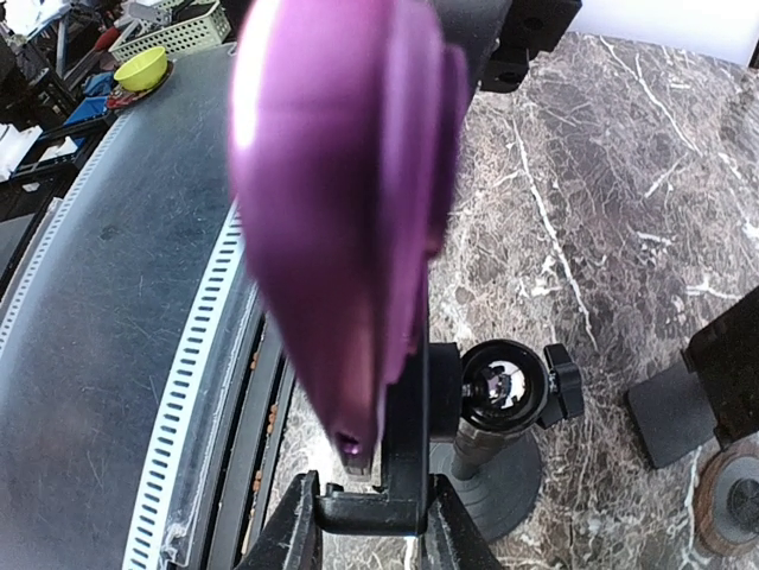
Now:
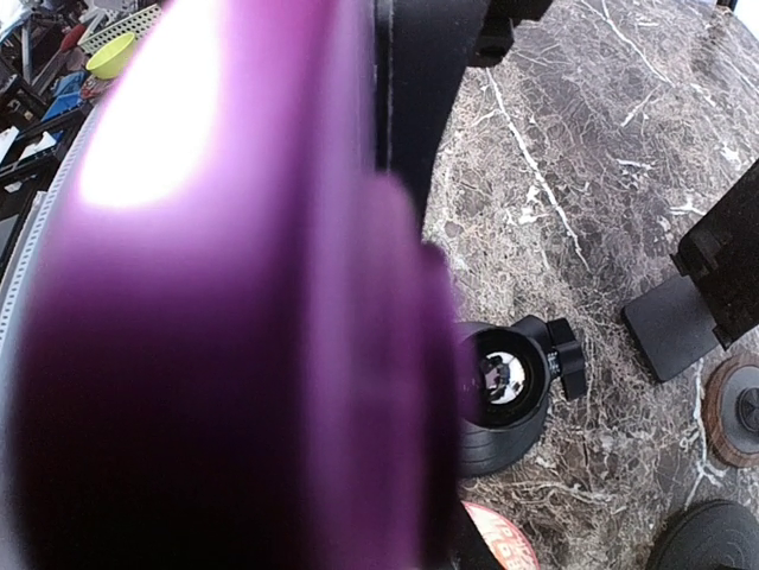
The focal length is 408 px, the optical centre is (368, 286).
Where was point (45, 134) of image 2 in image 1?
[67, 139]
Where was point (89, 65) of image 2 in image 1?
[117, 75]
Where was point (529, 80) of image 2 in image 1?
[556, 140]
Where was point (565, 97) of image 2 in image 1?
[590, 162]
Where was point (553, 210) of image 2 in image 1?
[567, 284]
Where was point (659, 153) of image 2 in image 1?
[681, 228]
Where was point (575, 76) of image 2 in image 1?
[603, 139]
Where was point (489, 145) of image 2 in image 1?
[509, 208]
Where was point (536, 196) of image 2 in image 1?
[552, 267]
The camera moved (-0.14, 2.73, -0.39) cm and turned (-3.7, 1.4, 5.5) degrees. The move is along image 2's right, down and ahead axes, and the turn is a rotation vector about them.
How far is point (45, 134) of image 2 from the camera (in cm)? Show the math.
In image 1: (67, 139)
Lens distortion: too large to triangulate
Depth by eye ≈ 59.1 cm
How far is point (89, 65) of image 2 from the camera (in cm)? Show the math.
In image 1: (117, 75)
Lens distortion: too large to triangulate
Depth by eye ≈ 56.1 cm
